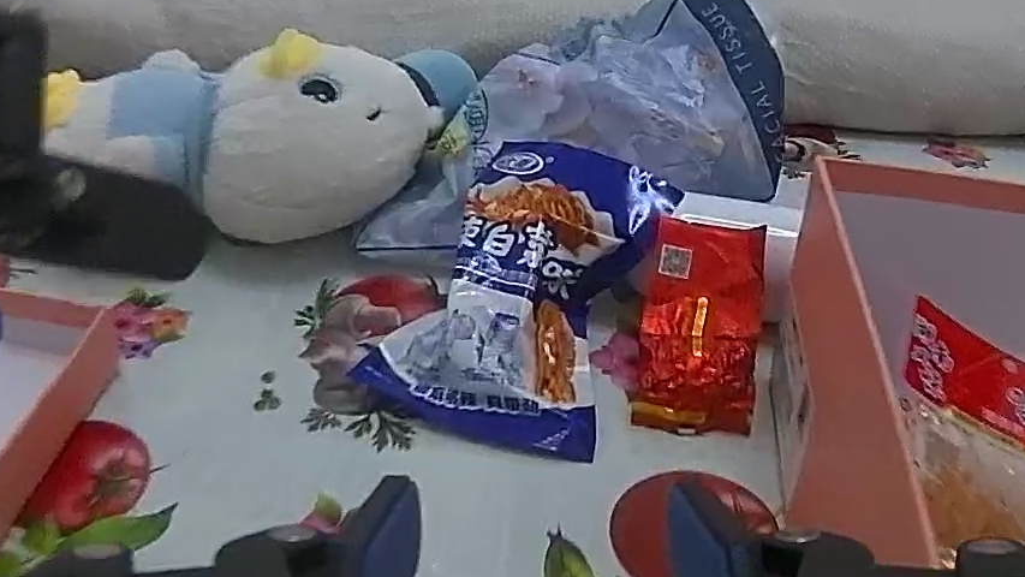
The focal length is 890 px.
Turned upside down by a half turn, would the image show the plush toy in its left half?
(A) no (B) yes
A
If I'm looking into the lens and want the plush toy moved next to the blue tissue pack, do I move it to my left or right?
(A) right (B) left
B
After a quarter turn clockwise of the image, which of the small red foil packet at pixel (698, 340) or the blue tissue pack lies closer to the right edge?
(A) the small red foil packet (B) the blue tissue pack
B
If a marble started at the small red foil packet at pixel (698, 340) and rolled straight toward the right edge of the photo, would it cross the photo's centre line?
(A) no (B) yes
A
